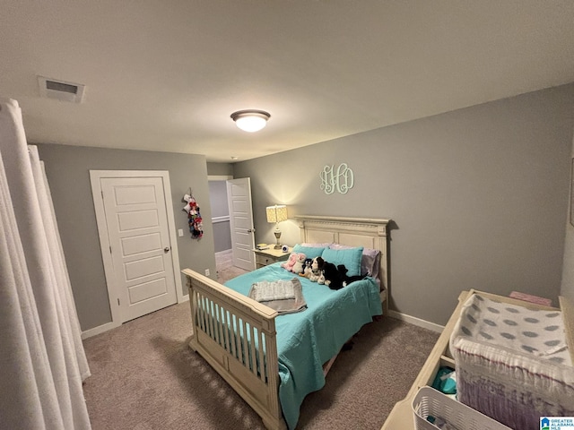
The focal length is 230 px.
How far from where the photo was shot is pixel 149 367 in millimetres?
2266

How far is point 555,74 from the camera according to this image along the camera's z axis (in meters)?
1.53

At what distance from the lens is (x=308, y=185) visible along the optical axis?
11.7 feet

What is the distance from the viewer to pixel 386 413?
5.51ft

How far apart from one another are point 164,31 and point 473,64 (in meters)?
1.64

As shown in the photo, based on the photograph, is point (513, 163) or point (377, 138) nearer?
point (513, 163)

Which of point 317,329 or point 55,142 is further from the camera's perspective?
point 55,142

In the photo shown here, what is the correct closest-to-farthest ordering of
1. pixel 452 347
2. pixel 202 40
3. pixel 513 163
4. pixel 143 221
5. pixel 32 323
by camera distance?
1. pixel 32 323
2. pixel 452 347
3. pixel 202 40
4. pixel 513 163
5. pixel 143 221

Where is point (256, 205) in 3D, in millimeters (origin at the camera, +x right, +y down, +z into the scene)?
(-622, -189, 4645)

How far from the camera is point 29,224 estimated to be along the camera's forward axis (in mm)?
792

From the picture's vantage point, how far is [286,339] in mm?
1678

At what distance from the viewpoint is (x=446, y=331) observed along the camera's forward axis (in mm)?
1326

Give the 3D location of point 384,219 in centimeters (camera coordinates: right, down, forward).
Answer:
(116, 5, 276)

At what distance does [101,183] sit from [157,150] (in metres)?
0.82

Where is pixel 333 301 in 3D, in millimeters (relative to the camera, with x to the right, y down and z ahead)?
(418, 784, 2094)

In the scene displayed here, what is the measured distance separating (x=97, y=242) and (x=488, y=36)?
4023 millimetres

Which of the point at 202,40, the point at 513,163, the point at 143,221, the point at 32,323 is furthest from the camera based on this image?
the point at 143,221

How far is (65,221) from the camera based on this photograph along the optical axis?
2.73m

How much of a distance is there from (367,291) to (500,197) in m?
1.48

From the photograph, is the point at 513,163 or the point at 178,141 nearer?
the point at 513,163

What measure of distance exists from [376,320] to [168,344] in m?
2.45

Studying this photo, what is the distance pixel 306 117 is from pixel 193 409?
261cm

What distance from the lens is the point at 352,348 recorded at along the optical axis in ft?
7.78
